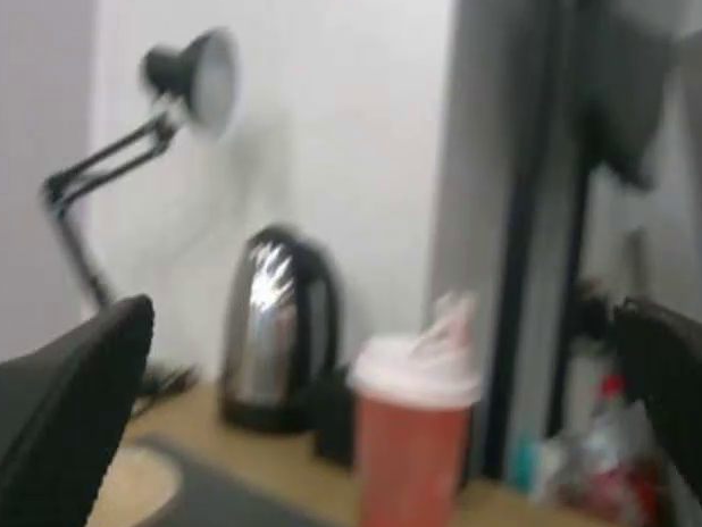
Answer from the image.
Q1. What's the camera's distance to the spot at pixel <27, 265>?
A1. Roughly 1231 mm.

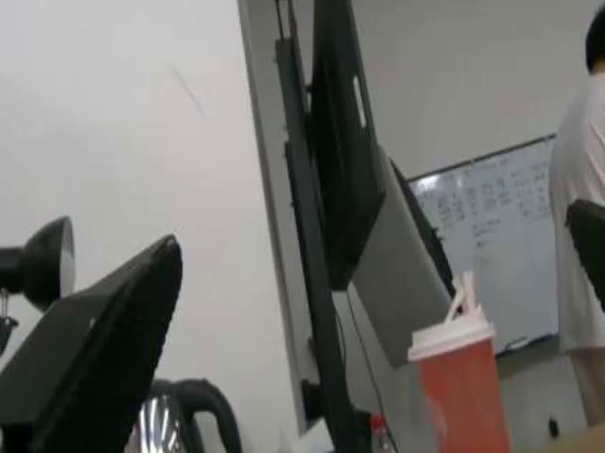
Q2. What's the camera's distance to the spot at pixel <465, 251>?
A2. Roughly 2722 mm.

